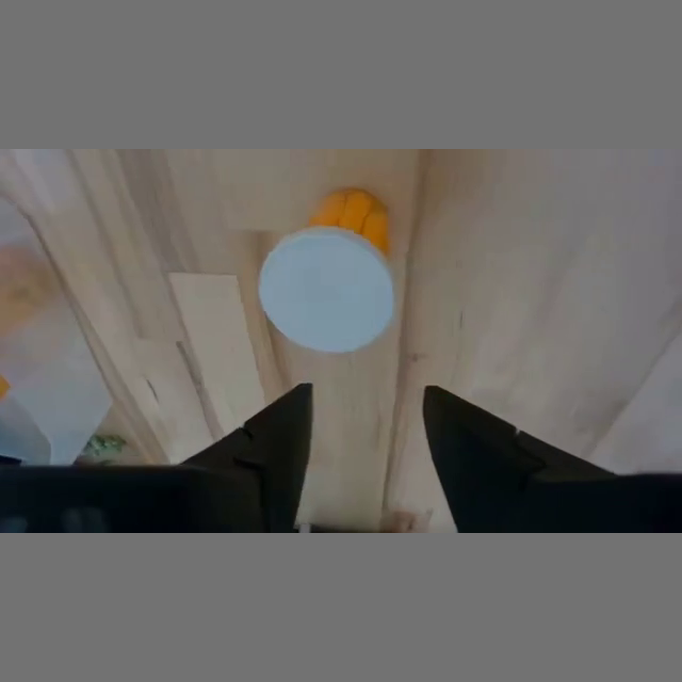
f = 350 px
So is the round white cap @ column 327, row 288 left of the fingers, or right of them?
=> left
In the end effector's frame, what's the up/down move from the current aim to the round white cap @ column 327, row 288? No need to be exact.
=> up 0.04m
